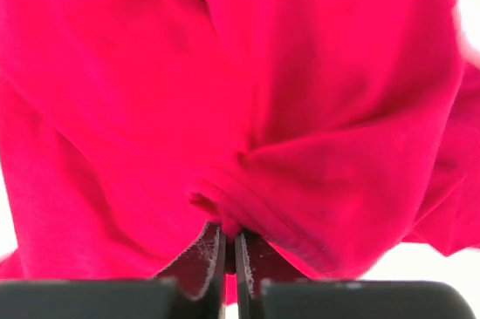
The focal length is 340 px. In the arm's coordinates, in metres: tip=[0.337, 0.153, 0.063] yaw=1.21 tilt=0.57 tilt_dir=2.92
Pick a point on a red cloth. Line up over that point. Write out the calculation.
Red cloth: pixel (296, 101)
Where the gripper would land: (235, 196)
Offset right in the image ≈ 0.028 m
Offset up in the image ≈ 0.048 m
Image right, in the arm's axes = (cos(yaw), sin(yaw)) = (cos(1.21), sin(1.21)) = (0.353, 0.936)
Image up, in the arm's axes = (-sin(yaw), cos(yaw)) = (-0.936, 0.353)
Move = offset right · image right + offset up · image up = 0.028 · (0.353, 0.936) + 0.048 · (-0.936, 0.353) = (-0.035, 0.043) m
Goal = tip + move = (0.337, 0.153) + (-0.035, 0.043) = (0.302, 0.196) m
Distance to move = √((-0.035)² + 0.043²) = 0.055 m
Already lined up (within 0.02 m)? 0.055 ≥ 0.02, so no
